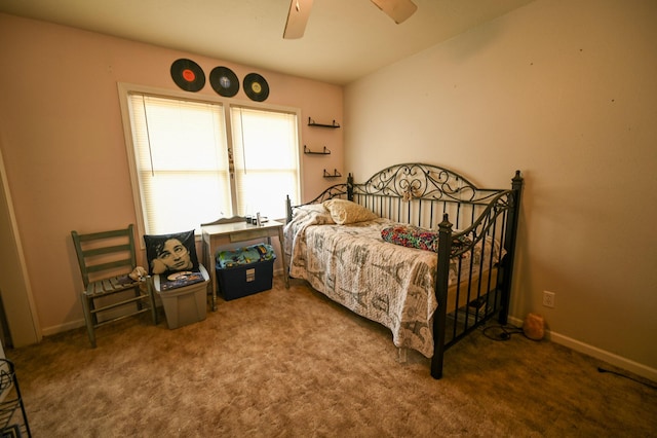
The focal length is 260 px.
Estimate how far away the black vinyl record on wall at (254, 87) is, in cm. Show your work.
Edges: (256, 73), (256, 101)
Real size: about 32.2 cm
Apparent size = 101 - 73 = 28 px
Distance from the camera = focal length * real size / apparent size = 260 * 32.2 / 28 = 299.0 cm
